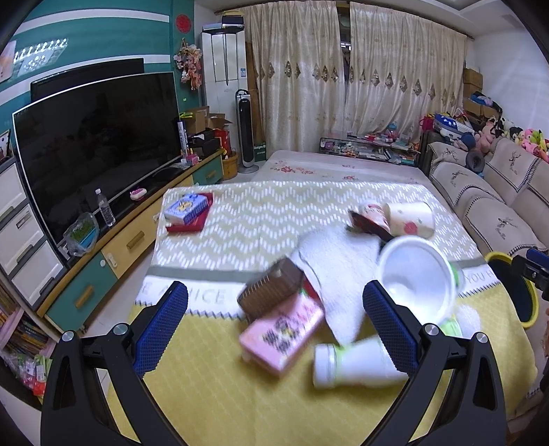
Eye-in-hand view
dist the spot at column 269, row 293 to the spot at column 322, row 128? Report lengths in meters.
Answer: approx. 2.79 meters
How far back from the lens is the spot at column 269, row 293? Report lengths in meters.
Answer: approx. 0.18 meters
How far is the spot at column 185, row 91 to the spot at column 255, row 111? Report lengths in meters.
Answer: approx. 0.92 meters
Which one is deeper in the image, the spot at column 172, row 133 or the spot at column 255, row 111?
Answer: the spot at column 255, row 111
